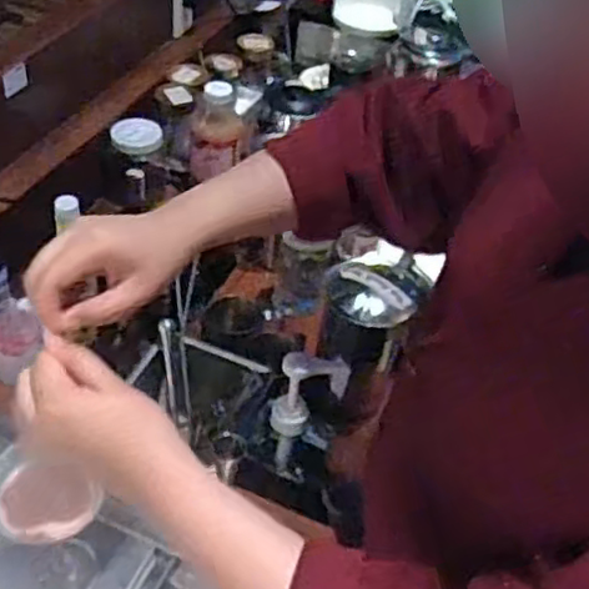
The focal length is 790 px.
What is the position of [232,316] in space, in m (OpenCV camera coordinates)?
(-0.086, 0.030, 1.088)

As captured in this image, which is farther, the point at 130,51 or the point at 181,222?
the point at 130,51

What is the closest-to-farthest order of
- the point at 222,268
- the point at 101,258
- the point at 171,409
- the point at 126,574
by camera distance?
1. the point at 101,258
2. the point at 126,574
3. the point at 171,409
4. the point at 222,268

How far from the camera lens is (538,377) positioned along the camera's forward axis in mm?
537

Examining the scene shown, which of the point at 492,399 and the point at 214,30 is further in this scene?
the point at 214,30

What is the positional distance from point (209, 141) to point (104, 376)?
0.852 meters

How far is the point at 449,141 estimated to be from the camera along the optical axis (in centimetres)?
65.5

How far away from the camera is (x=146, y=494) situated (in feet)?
1.578

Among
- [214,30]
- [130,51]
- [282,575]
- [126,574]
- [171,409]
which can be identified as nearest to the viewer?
[282,575]

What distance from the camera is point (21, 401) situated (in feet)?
1.619

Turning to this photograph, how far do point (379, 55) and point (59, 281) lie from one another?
1208mm

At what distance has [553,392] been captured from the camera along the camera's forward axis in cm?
52.9

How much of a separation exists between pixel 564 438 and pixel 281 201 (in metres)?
0.273

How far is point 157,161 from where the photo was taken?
135.4 centimetres

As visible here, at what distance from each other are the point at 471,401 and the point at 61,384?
0.292 m

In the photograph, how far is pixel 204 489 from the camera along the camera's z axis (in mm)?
486

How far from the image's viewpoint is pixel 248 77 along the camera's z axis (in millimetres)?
1587

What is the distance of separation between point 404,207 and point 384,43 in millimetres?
997

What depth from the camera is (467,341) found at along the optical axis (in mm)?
592

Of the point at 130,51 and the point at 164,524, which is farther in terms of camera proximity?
the point at 130,51

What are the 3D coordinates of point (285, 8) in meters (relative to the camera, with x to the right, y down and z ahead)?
(-0.020, -0.618, 1.687)

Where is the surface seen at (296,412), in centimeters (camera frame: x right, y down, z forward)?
(0.1, 12.6, 85.1)

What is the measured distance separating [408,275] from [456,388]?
17.42 inches
